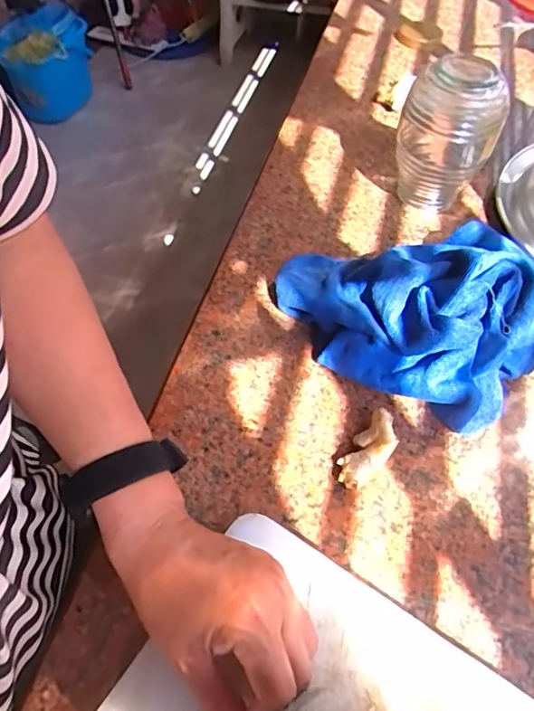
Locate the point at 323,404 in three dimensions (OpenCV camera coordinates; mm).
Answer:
(48, 42, 441)

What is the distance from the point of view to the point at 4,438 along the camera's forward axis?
245 mm

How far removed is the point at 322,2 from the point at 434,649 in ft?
8.43

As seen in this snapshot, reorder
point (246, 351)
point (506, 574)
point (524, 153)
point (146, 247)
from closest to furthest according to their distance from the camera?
point (506, 574) → point (246, 351) → point (524, 153) → point (146, 247)

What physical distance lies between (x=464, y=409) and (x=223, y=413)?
0.20m

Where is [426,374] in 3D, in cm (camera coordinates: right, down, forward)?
(13.0, 1.6, 41.9)

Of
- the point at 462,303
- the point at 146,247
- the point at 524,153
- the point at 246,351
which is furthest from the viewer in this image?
the point at 146,247

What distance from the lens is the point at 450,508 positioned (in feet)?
1.29

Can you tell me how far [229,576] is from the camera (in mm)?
277

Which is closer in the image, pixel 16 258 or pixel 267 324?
pixel 16 258

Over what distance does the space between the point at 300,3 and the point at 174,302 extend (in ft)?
5.68

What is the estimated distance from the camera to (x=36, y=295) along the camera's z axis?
11.54 inches

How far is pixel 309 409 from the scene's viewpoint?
438mm

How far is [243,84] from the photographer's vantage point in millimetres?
2610

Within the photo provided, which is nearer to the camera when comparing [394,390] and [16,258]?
[16,258]

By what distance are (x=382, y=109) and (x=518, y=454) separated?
52.3 centimetres

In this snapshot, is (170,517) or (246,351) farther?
(246,351)

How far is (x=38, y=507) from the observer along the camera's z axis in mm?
317

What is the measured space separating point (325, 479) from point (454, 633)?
0.13 m

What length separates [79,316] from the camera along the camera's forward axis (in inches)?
12.09

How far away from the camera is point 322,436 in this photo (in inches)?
16.67

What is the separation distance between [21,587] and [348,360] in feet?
0.94

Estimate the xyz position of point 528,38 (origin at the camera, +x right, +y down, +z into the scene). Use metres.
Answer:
(0.463, -0.562, 0.914)
